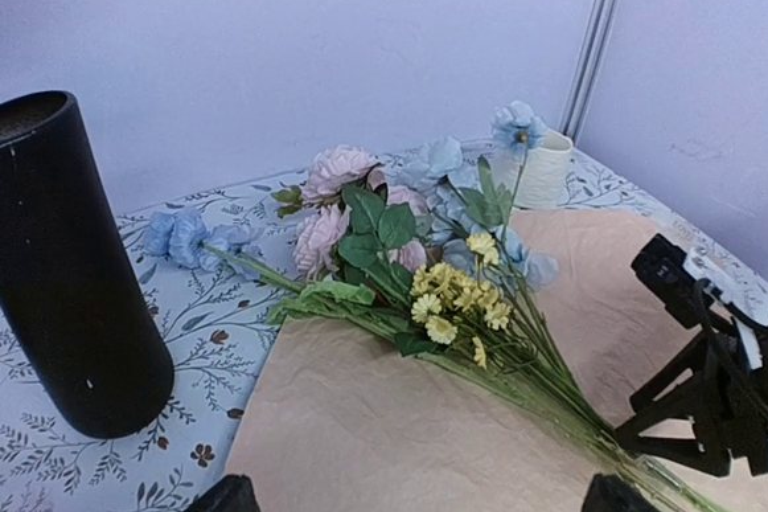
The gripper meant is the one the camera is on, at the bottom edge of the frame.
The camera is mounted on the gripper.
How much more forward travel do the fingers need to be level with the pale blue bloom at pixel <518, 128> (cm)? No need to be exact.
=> Close to 41 centimetres.
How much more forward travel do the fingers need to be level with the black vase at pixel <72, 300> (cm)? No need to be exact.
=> Close to 10 centimetres.
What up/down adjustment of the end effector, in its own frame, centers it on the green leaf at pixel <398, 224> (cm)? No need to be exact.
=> It's 3 centimetres down.
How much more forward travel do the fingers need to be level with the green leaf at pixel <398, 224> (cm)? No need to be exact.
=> Close to 29 centimetres.
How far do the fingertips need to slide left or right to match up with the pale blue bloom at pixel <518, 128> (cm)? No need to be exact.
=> 10 centimetres right, more or less.
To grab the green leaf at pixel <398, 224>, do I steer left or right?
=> Pretty sure it's left.
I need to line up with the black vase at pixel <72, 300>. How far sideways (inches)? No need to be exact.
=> Should be 7 inches left.
